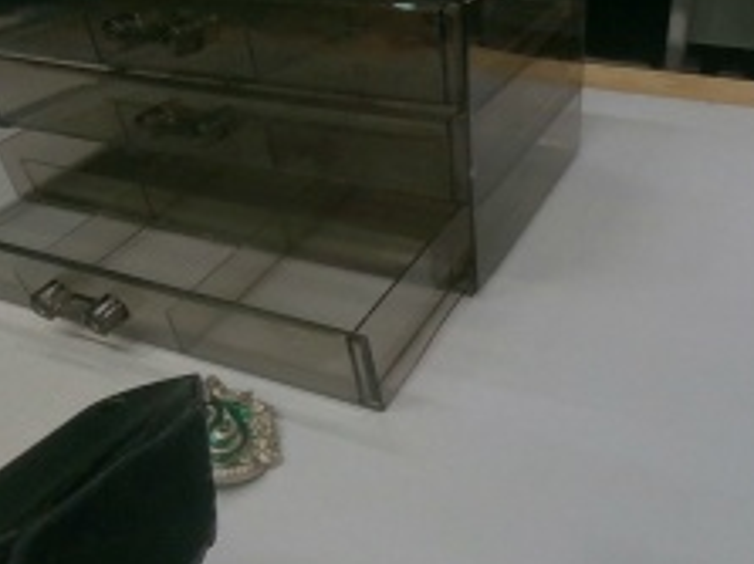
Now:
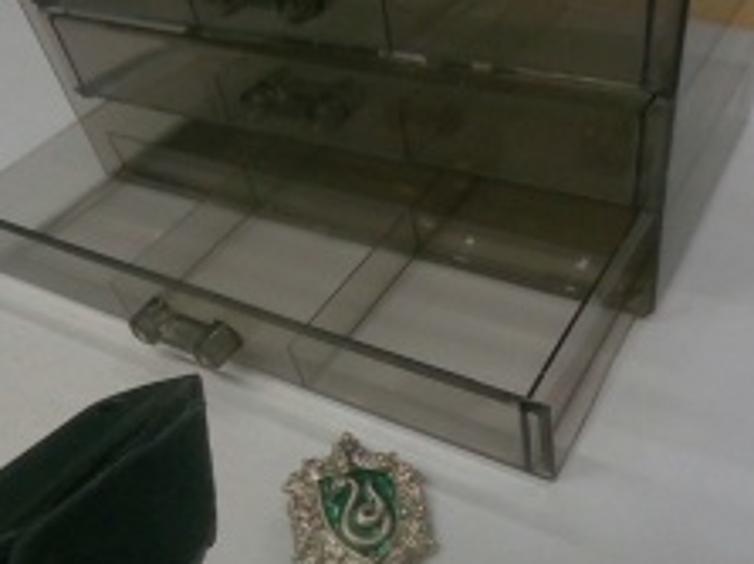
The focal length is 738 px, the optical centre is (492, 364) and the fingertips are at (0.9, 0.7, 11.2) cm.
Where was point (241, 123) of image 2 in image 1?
[139, 142]
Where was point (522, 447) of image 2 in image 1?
[355, 382]
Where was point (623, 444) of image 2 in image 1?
[445, 385]
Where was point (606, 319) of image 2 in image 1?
[437, 296]
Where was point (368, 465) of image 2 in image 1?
[226, 397]
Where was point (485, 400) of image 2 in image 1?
[326, 346]
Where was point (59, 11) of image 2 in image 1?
out of view
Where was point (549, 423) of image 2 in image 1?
[371, 355]
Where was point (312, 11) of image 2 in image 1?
[193, 48]
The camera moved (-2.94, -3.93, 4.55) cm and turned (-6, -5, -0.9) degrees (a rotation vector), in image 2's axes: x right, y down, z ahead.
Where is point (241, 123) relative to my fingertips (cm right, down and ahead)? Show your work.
In image 1: (139, 142)
Lens distortion: small
With the camera's turn undone = (139, 142) rotated by (6, 5, 0.9) degrees = (208, 60)
Shift in y = 60 - 123 = -63 px
Pixels from centre = 60 - 364 = -304 px
Depth = (focal length * move down - pixels from centre * move ahead) / shift = (738 * (-3.93) - (-304) * 4.55) / (-63) = (-2900.34 - (-1383.2)) / (-63) = -1517.14 / (-63) = 24.1 cm
Right of the camera = (x - centre x) * depth / focal length = (241 - 492) * 24.1 / 738 = -8.2 cm
Down from the camera = (y - centre y) * depth / focal length = (123 - 364) * 24.1 / 738 = -7.9 cm
Offset = (right, down, depth) - fingertips = (-8.2, -7.9, 24.1) - (0.9, 0.7, 11.2) = (-9.1, -8.6, 12.9) cm
Would closing now pinch that exact spot? no
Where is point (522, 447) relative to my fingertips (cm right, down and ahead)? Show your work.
In image 1: (355, 382)
Lens distortion: small
With the camera's turn undone = (355, 382) rotated by (6, 5, 0.9) degrees = (421, 303)
Shift in y = 303 - 447 = -144 px
Pixels from centre = 303 - 364 = -61 px
Depth = (focal length * move down - pixels from centre * move ahead) / shift = (738 * (-3.93) - (-61) * 4.55) / (-144) = (-2900.34 - (-277.55)) / (-144) = -2622.79 / (-144) = 18.2 cm
Right of the camera = (x - centre x) * depth / focal length = (522 - 492) * 18.2 / 738 = 0.7 cm
Down from the camera = (y - centre y) * depth / focal length = (447 - 364) * 18.2 / 738 = 2.0 cm
Offset = (right, down, depth) - fingertips = (0.7, 2.0, 18.2) - (0.9, 0.7, 11.2) = (-0.2, 1.3, 7.0) cm
Would closing now pinch that exact spot? no
